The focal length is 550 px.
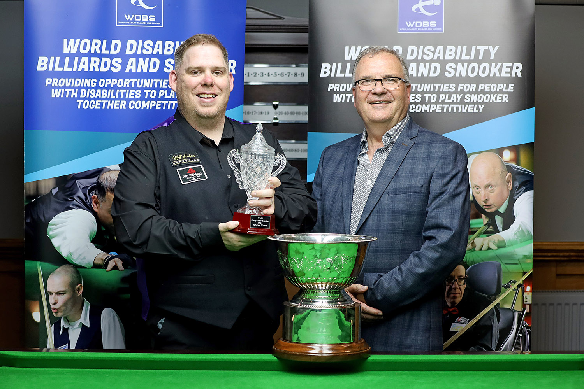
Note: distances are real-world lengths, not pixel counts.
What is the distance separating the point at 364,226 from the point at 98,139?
162 cm

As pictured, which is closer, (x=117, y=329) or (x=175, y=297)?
(x=175, y=297)

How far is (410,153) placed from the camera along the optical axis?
267 centimetres

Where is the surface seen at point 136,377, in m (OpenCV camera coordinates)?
(-0.41, 0.48, 1.44)

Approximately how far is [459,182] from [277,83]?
177cm

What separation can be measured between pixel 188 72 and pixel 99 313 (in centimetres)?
151

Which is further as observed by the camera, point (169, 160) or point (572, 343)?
point (572, 343)

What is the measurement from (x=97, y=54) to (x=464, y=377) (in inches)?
103

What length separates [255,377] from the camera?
1.45 m

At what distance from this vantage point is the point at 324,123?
3.18 metres

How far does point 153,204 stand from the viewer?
2330 mm

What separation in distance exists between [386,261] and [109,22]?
2043 mm

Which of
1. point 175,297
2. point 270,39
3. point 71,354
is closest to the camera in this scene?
point 71,354

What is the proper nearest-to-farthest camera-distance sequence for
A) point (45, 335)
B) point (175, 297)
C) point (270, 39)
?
point (175, 297) → point (45, 335) → point (270, 39)

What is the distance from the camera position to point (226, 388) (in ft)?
4.43

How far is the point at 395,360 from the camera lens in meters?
1.53

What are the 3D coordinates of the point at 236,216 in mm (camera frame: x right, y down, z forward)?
(-217, 85, 2172)

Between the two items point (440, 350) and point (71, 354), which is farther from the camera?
point (440, 350)

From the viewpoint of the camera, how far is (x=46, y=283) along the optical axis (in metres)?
3.13

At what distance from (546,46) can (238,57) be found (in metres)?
2.29

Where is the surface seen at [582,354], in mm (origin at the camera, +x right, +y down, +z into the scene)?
(841, 463, 1594)

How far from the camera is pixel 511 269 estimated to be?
10.4ft

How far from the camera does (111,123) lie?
10.4ft
